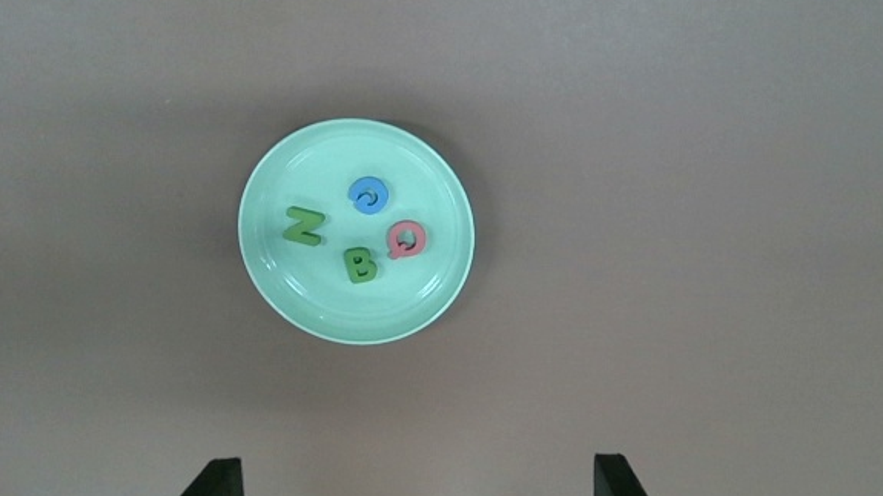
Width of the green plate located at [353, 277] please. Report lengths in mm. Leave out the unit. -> 197
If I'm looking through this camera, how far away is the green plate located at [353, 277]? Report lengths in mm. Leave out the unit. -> 527
